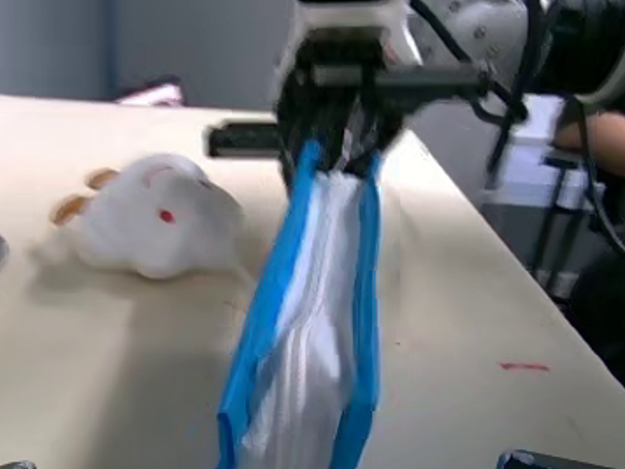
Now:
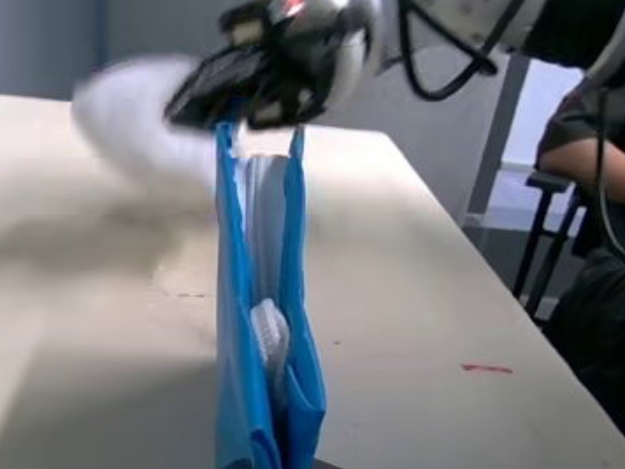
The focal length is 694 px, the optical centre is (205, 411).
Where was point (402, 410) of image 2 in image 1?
[449, 410]
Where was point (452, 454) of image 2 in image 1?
[498, 452]
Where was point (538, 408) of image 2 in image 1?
[575, 404]
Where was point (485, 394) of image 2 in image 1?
[525, 392]
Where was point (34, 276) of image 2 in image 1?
[88, 289]
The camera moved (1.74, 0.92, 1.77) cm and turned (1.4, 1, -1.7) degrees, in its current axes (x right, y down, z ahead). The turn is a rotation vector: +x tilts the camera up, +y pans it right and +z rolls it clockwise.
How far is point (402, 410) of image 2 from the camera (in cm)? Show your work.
Match in image 1: (449, 410)
Lens distortion: small
With the camera's turn undone = (449, 410) rotated by (-1.4, -1, 1.7) degrees = (435, 434)
Parallax in x = 435 - 402 = 33 px
Pixels from centre = 435 - 205 = 230 px
Depth = (focal length × move right - pixels from centre × move ahead) / parallax = (694 × 1.74 - 230 × 1.77) / 33 = (1207.56 - 407.1) / 33 = 800.46 / 33 = 24.3 cm
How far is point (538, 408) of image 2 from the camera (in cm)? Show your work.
Match in image 1: (575, 404)
Lens distortion: small
With the camera's turn undone = (575, 404) rotated by (-1.4, -1, 1.7) degrees = (559, 432)
Parallax in y = 432 - 408 = 24 px
Pixels from centre = 432 - 411 = 21 px
Depth = (focal length × move down - pixels from centre × move ahead) / parallax = (694 × 0.92 - 21 × 1.77) / 24 = (638.48 - 37.17) / 24 = 601.31 / 24 = 25.1 cm
